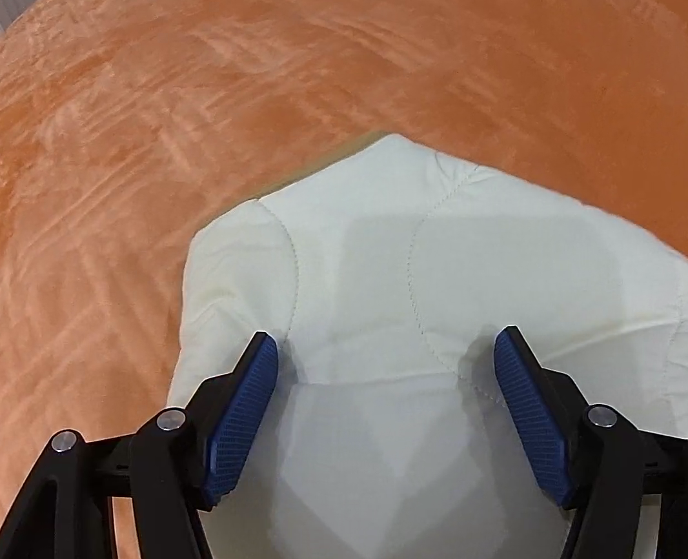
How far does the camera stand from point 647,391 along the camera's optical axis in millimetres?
100

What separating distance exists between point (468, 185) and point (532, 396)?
8.4 cm

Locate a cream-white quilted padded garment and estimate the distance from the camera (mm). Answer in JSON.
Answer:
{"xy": [417, 258], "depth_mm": 126}

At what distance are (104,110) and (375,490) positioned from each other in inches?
13.74

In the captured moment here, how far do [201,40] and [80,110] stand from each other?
5.29 inches

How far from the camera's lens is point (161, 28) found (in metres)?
0.34

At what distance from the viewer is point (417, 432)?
0.11 meters

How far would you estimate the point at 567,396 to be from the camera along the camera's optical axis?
0.255 ft

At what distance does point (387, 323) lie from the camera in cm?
11.8

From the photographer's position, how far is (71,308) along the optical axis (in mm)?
204

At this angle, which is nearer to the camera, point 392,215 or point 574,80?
point 392,215

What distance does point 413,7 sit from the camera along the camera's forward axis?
33.5 cm

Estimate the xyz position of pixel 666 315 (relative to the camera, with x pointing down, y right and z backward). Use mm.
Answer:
(18, 122, -117)

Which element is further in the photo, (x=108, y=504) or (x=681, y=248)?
(x=681, y=248)

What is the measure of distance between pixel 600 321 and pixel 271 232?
11.9 centimetres

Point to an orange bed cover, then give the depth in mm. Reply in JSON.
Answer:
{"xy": [321, 64], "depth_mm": 289}

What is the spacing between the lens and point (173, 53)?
31.5cm

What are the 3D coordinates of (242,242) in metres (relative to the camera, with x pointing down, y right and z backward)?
(-0.013, -0.036, -0.141)

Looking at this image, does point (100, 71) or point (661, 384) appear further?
point (100, 71)
